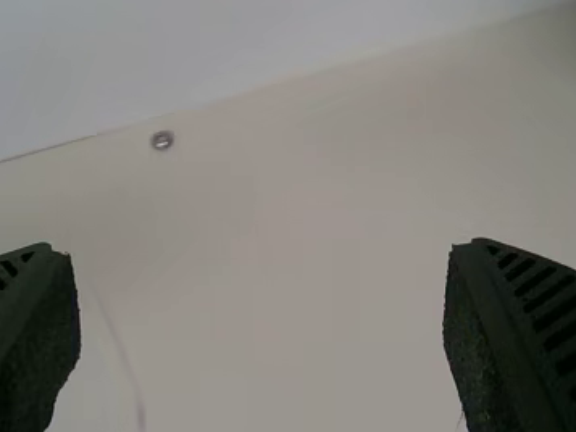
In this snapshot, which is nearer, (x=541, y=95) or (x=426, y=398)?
(x=426, y=398)

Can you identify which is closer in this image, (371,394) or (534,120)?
(371,394)

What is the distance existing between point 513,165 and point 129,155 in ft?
0.79

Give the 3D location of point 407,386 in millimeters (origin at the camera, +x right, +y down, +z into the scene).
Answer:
(64, 91, 336)

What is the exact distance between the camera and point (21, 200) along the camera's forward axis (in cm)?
40.1

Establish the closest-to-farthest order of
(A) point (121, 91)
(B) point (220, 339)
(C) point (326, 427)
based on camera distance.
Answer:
1. (C) point (326, 427)
2. (B) point (220, 339)
3. (A) point (121, 91)

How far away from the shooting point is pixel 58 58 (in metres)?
0.35

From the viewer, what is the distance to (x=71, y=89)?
374mm

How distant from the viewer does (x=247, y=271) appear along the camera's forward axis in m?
0.37

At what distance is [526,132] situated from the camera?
387mm

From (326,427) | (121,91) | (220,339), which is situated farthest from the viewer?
(121,91)

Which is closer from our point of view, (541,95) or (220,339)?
(220,339)

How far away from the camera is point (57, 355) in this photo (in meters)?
0.11

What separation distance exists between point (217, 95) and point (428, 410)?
0.23 meters

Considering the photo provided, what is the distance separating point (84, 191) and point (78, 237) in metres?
0.03

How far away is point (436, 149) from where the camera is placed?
0.39 meters

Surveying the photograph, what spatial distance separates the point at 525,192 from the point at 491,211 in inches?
0.96

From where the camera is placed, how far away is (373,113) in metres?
0.40

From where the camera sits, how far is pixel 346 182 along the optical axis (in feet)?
1.26

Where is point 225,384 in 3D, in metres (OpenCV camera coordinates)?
(-0.034, 0.092, 0.345)

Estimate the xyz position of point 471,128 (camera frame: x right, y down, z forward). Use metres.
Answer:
(0.116, -0.055, 0.392)

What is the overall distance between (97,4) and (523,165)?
0.854 ft

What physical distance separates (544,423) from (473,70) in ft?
1.20
